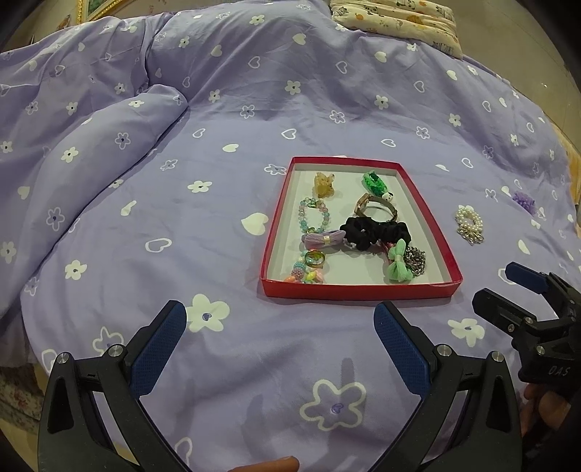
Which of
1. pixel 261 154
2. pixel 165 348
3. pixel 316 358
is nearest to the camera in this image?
pixel 165 348

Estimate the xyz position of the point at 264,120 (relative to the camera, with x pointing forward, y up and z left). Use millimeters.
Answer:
(528, 309, 41)

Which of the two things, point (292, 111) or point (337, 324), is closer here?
point (337, 324)

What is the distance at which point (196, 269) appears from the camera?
236mm

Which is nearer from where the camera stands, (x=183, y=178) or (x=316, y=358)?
(x=316, y=358)

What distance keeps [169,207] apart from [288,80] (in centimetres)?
44.7

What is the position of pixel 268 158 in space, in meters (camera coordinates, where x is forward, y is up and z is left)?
(0.437, 0.165, 0.024)

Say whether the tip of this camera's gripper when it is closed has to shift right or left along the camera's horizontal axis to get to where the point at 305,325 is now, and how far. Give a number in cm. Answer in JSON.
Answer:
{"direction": "right", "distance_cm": 2.2}

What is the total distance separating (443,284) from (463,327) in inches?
1.96

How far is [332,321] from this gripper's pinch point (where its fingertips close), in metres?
0.081

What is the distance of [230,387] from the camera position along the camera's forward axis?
0.133 m

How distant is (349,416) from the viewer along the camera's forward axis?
0.107 metres

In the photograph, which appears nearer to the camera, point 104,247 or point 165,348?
point 165,348

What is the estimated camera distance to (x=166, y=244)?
26.9 centimetres

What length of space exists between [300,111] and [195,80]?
0.359 meters

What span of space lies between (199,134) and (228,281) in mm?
469

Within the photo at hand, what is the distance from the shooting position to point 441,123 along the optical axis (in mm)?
458

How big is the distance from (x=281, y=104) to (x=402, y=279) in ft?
1.688

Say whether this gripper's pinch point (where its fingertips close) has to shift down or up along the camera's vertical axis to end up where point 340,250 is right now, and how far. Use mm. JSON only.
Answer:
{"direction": "up", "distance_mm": 22}

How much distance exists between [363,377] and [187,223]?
287 mm

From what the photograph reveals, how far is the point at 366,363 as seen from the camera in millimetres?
129

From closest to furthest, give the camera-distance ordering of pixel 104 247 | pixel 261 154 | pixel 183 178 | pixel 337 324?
1. pixel 337 324
2. pixel 104 247
3. pixel 183 178
4. pixel 261 154

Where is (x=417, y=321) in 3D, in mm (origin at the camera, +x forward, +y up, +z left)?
(167, -75, -126)

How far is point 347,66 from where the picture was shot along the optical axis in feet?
1.458

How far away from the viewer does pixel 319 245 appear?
0.846 feet

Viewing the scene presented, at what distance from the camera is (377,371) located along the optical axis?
12.4cm

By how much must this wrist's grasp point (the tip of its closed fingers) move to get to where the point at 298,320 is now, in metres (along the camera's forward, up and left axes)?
(0.059, -0.037, -0.016)
